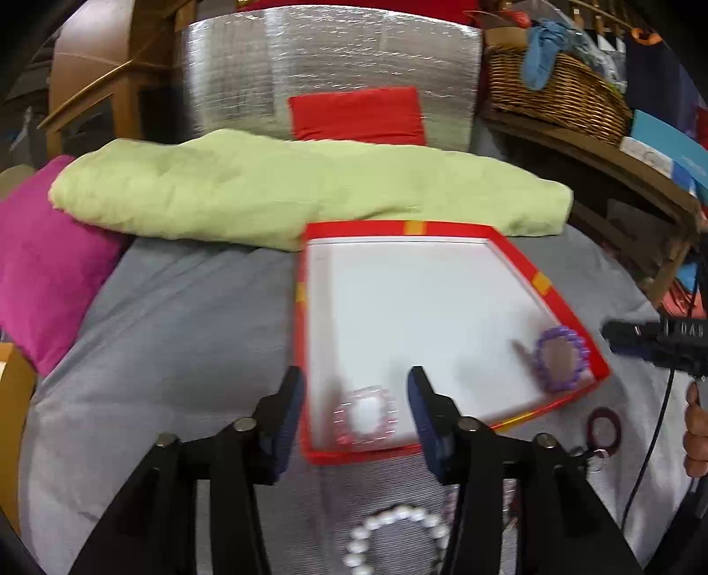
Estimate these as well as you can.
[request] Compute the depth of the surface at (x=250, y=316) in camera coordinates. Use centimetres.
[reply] 25.0 centimetres, roughly.
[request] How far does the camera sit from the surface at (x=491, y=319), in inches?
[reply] Depth: 9.6 inches.
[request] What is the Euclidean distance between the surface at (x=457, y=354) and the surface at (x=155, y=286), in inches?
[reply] roughly 13.5 inches
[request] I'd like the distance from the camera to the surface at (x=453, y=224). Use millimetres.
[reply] The depth is 348 millimetres.
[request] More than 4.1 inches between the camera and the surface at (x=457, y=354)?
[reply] yep
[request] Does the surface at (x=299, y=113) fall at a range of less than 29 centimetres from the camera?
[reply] nope
